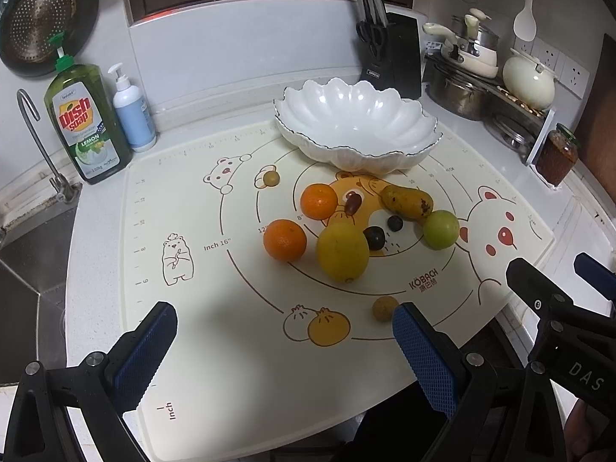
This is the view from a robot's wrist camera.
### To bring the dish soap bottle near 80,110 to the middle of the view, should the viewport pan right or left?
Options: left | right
left

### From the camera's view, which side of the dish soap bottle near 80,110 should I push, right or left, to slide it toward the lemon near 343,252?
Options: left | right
left

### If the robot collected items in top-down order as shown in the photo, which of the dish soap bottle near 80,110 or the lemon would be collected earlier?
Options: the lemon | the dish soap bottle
the dish soap bottle

